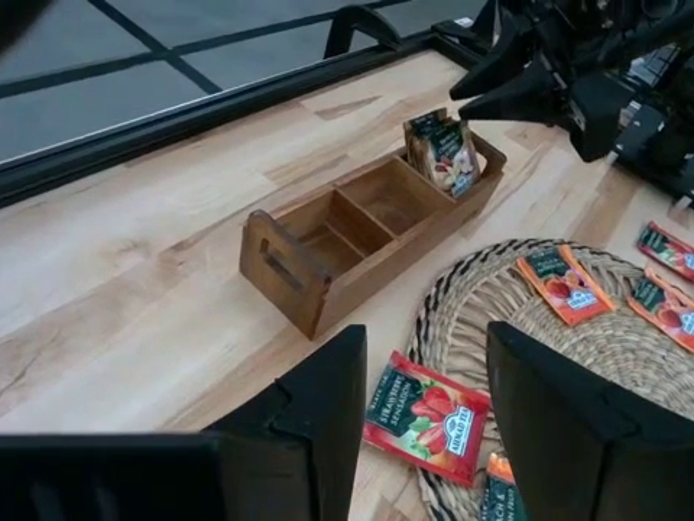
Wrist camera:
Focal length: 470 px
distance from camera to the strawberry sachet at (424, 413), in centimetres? Approx. 29.3 centimetres.
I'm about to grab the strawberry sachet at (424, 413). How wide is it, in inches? Approx. 2.9 inches.
